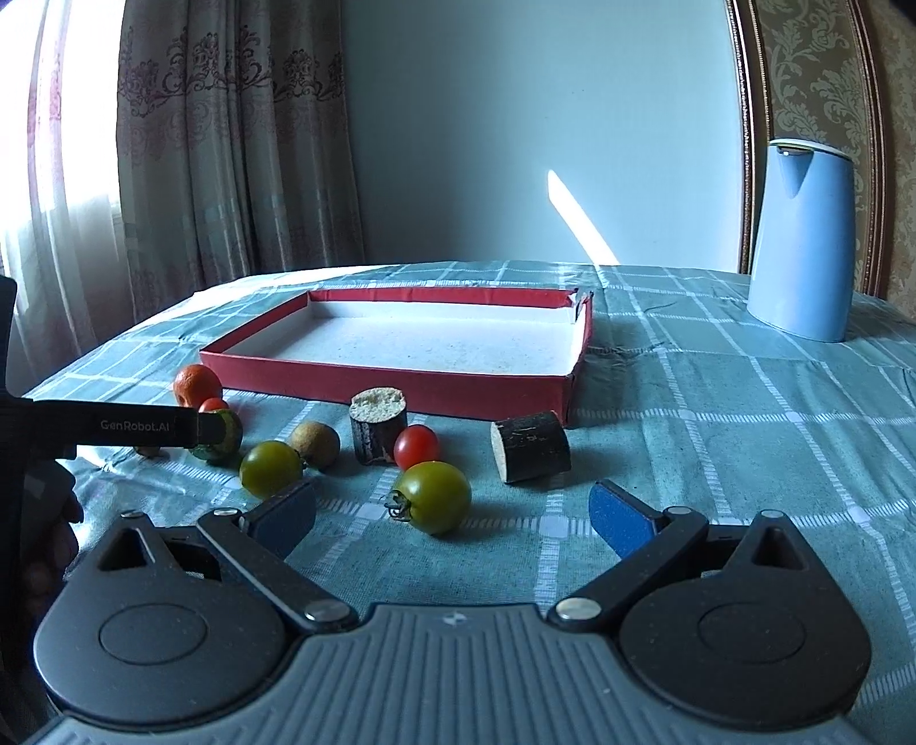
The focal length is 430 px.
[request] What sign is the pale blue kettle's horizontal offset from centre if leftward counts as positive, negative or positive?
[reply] negative
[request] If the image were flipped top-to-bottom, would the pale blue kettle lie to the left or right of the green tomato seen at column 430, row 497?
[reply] right
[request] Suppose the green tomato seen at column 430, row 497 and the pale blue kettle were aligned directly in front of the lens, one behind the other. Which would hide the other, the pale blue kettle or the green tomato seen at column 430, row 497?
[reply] the green tomato
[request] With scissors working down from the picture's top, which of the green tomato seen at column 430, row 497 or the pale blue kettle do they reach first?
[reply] the pale blue kettle
